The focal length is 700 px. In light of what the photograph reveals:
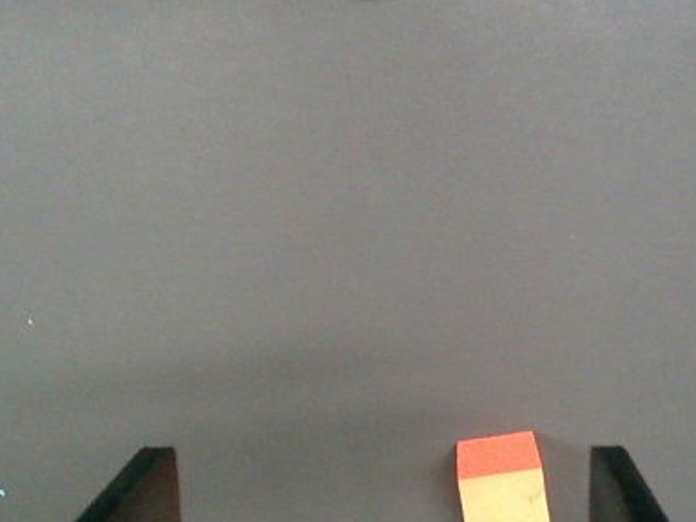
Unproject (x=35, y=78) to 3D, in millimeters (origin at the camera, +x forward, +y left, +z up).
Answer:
(548, 236, 139)

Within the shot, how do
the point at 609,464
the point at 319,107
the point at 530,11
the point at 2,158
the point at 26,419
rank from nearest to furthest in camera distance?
the point at 609,464 → the point at 530,11 → the point at 319,107 → the point at 2,158 → the point at 26,419

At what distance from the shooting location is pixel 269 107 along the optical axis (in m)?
0.53

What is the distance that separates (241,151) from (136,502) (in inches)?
16.54

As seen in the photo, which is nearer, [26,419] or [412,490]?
[412,490]

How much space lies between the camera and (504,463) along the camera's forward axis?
1.680 ft

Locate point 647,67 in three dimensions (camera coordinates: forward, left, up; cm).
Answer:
(48.0, -21.6, 13.9)

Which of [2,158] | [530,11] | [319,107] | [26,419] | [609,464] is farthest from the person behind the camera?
[26,419]

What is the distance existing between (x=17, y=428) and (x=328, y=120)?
364 millimetres

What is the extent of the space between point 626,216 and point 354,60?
0.23 m

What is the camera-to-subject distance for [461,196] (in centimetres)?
51.8

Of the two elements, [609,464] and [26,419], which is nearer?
[609,464]

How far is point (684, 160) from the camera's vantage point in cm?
48.9

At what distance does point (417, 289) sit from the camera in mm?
537

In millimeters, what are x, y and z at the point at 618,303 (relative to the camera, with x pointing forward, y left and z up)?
(517, -206, -32)

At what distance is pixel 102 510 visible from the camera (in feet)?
0.43

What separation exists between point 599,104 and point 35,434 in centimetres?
52.1

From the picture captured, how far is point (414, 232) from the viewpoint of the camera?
1.736ft

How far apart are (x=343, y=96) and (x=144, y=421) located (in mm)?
308

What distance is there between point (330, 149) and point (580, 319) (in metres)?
0.23

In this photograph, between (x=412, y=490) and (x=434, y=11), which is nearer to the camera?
(x=434, y=11)

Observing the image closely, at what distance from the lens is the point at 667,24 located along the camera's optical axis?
0.47 meters

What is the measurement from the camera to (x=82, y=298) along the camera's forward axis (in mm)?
579
